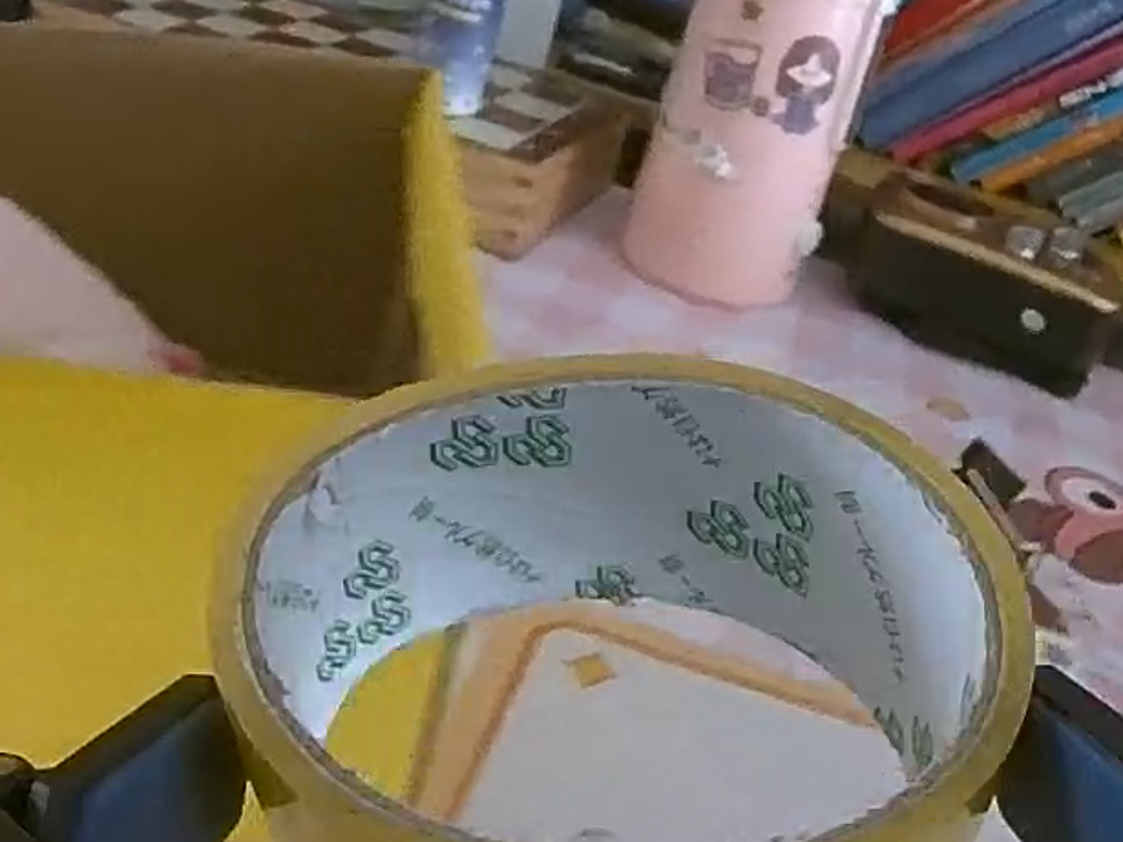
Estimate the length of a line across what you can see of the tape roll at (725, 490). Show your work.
Actual size: about 7.3 cm
Opposite edges: (229, 710), (1025, 710)
Size in the image = 1025 - 229 = 796 px
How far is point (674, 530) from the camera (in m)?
0.170
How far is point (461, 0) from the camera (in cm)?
57.4
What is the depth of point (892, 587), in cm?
15.1
